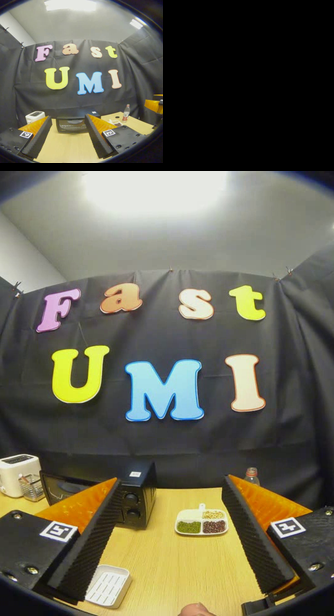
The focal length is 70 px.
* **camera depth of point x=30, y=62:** 906 mm
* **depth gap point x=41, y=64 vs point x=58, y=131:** 456 mm
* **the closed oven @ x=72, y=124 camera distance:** 496 mm
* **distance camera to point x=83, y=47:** 1065 mm
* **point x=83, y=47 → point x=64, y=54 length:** 344 mm
